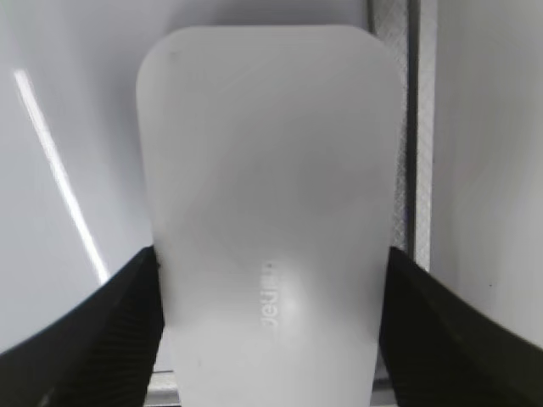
depth of point column 156, row 21: 12 centimeters.
viewer distance to point column 135, row 37: 12 centimeters.
point column 70, row 125 z distance from camera: 14 centimeters.
viewer distance to point column 266, row 335: 12 centimeters.
point column 461, row 357 distance to camera: 7 centimeters.
